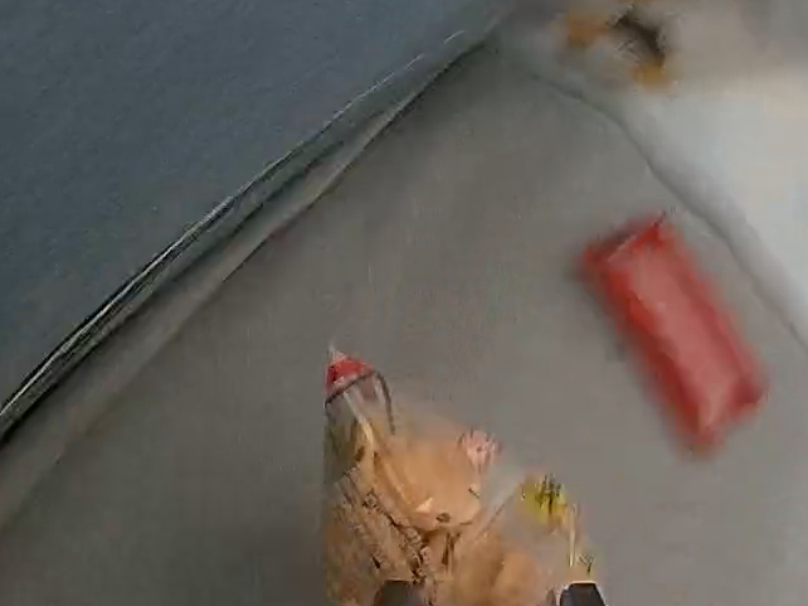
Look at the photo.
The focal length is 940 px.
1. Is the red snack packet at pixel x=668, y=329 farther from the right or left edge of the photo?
left
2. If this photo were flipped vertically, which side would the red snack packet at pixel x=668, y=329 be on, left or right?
right
